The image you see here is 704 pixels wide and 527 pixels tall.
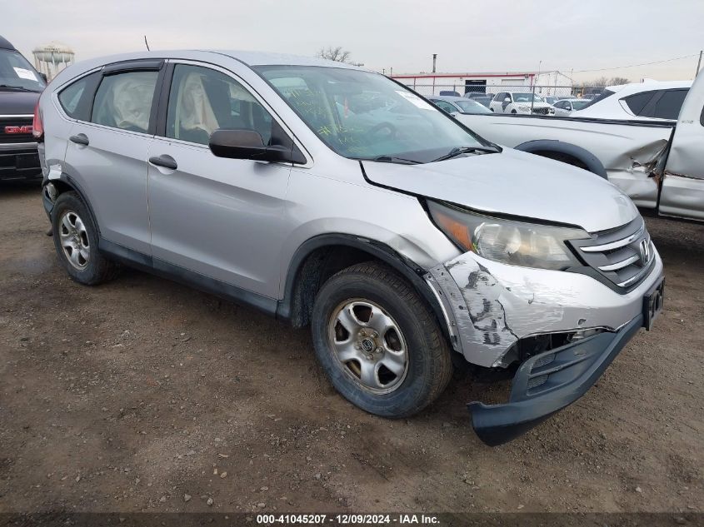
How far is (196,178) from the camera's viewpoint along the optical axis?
3297 mm

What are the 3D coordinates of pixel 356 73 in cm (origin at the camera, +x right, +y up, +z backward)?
(3, 127, -378)

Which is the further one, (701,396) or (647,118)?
(647,118)

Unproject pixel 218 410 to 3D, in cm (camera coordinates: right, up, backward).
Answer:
(-69, -77, -296)

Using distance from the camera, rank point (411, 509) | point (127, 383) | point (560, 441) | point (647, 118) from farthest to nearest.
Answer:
point (647, 118) → point (127, 383) → point (560, 441) → point (411, 509)

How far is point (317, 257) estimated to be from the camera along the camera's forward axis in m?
2.91

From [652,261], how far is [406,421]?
149 centimetres

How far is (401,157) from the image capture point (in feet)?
9.62

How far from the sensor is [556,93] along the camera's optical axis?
23297 millimetres

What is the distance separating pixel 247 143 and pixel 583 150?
3821 millimetres

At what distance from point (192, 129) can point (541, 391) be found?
2464 mm

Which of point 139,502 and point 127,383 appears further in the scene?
point 127,383

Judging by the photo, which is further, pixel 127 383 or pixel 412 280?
pixel 127 383

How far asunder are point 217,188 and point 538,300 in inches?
72.9

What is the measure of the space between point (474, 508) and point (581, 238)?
3.98ft

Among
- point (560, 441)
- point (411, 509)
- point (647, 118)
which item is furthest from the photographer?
point (647, 118)

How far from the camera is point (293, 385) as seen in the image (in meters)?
3.23

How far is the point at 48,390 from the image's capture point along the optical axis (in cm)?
312

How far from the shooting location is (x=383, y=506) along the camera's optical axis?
2316 millimetres

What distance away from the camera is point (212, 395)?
3109 mm

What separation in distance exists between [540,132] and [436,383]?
3968mm

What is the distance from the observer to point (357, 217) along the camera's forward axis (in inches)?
103

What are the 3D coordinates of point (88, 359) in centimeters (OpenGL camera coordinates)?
(-161, -59, -348)
